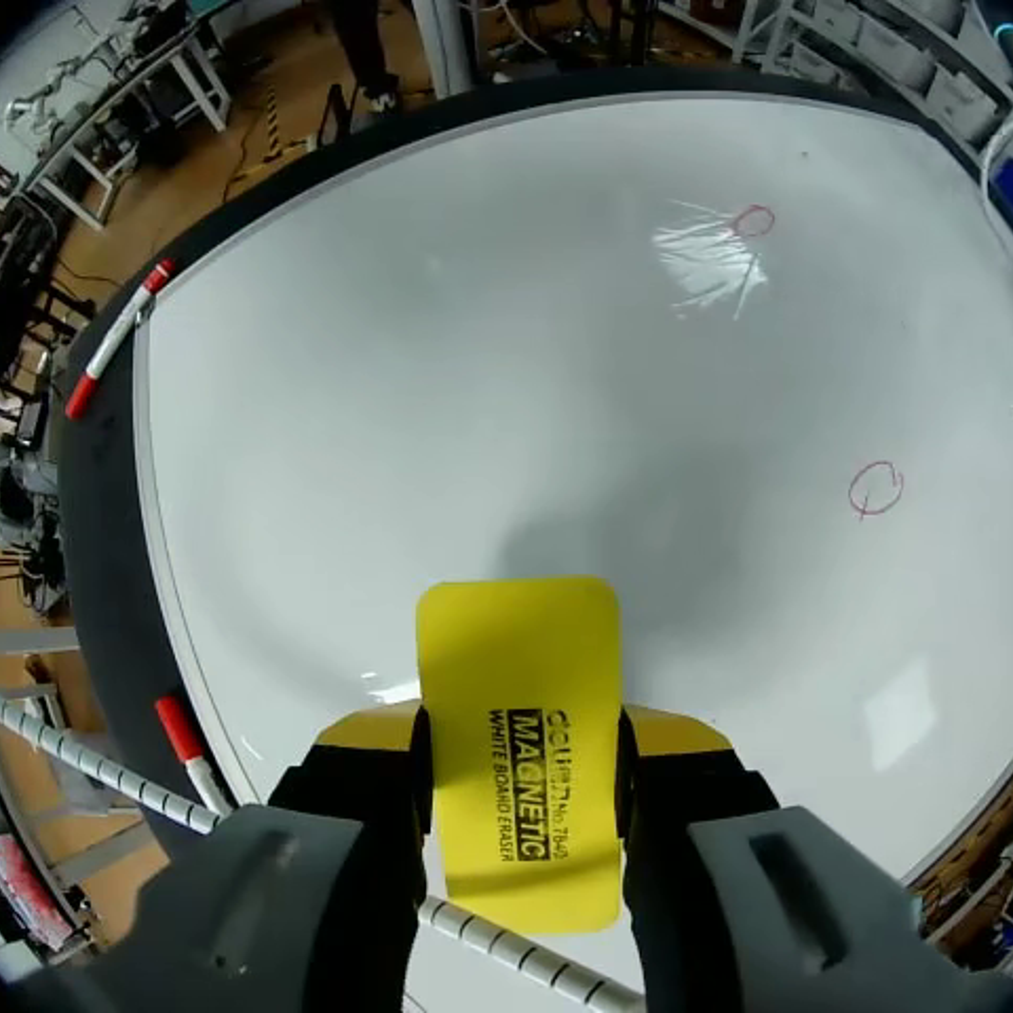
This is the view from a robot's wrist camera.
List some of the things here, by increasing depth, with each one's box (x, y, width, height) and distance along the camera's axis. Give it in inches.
red whiteboard marker: [156, 696, 76, 121]; 6.7 in
clear plastic wrap: [652, 200, 123, 119]; 7.3 in

